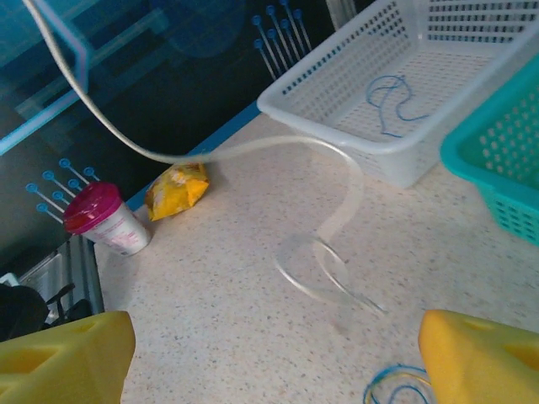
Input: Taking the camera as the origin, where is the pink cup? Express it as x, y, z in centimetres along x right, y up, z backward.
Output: (-24.5, -1.4, -46.6)
